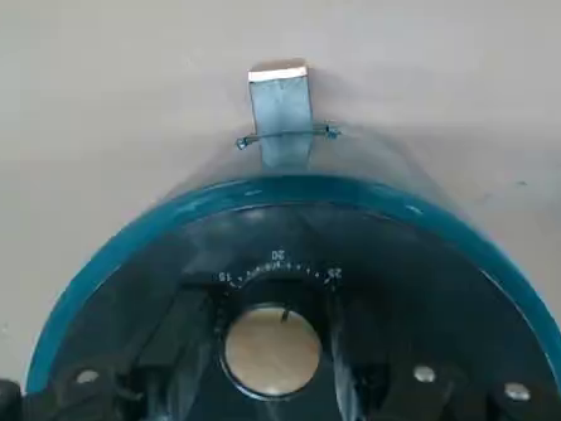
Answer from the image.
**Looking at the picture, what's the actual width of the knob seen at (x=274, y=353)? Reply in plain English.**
The width across the knob seen at (x=274, y=353) works out to 3.0 cm.

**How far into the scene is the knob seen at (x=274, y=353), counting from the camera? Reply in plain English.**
The picture puts the knob seen at (x=274, y=353) at a depth of 15.0 cm.

